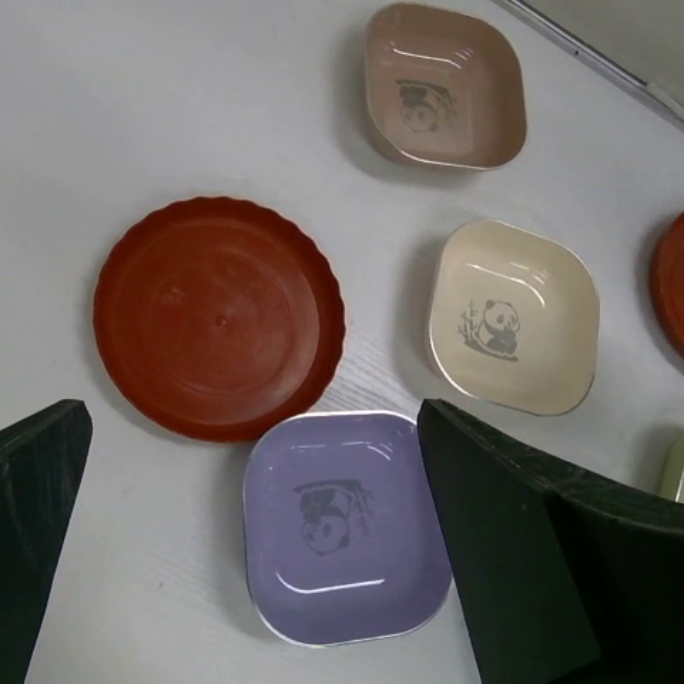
1. To spot the red-orange plate located at (220, 312) near the end of an edge-to-edge sweep of the photo, should the sweep begin at the left or right edge?
right
2. If the photo were rotated 360 degrees, which side would the cream panda plate located at (515, 307) end up on, left or right?
right
3. Is the cream panda plate located at (515, 307) most distant from the left or right edge of the photo?
left
4. Which of the image's two halves, right or left, should you print if you want the part of the red-orange plate located at (220, 312) out of the print?
right
